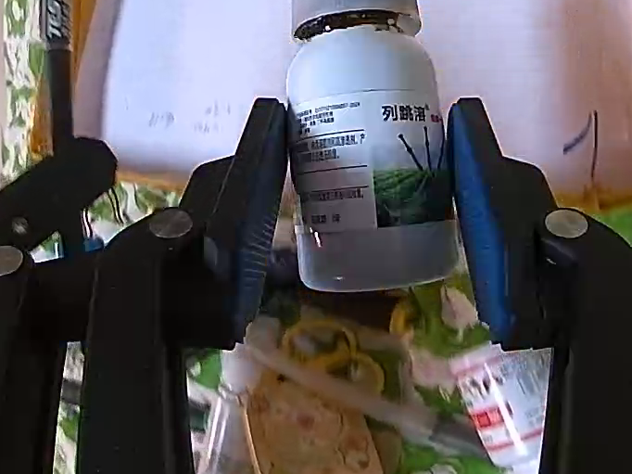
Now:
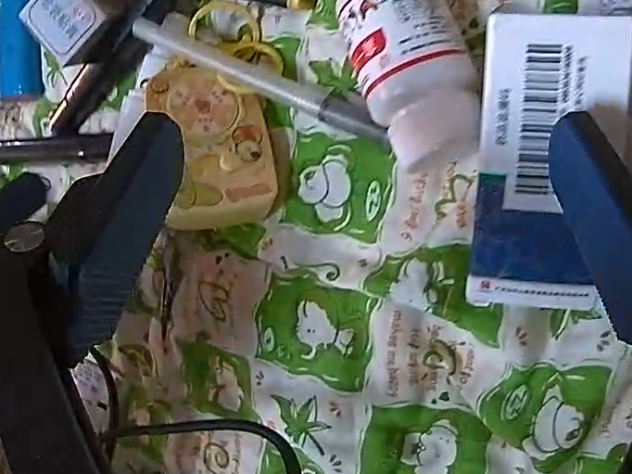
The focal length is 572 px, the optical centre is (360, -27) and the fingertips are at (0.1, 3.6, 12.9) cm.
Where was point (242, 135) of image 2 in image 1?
[348, 446]
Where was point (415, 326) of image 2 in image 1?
out of view
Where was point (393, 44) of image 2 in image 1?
[519, 416]
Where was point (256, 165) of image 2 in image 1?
[364, 473]
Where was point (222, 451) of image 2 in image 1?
out of view
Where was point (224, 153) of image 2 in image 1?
[333, 466]
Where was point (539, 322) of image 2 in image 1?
out of view
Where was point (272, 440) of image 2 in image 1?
out of view
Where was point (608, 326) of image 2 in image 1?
out of view
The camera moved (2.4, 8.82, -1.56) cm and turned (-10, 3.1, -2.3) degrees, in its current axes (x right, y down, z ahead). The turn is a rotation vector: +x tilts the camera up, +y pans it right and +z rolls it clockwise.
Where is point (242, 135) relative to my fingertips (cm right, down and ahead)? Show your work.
Match in image 1: (348, 446)
Lens distortion: too large to triangulate
Depth by eye ≈ 20.3 cm
Right of the camera ≈ -4.4 cm
Down from the camera ≈ 6.0 cm
From the fingertips = (right, down, depth) − fingertips = (-4.4, 6.0, 20.3) − (0.1, 3.6, 12.9) = (-4.5, 2.4, 7.4) cm
Between the fingers? no
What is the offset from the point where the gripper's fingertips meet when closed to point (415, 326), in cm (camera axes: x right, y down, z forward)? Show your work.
Match in image 1: out of view, so can't triangulate
Depth by eye ≈ 15.6 cm
Right of the camera ≈ 1.8 cm
Down from the camera ≈ 11.2 cm
From the fingertips = (right, down, depth) − fingertips = (1.8, 11.2, 15.6) − (0.1, 3.6, 12.9) = (1.7, 7.6, 2.7) cm
Between the fingers? no
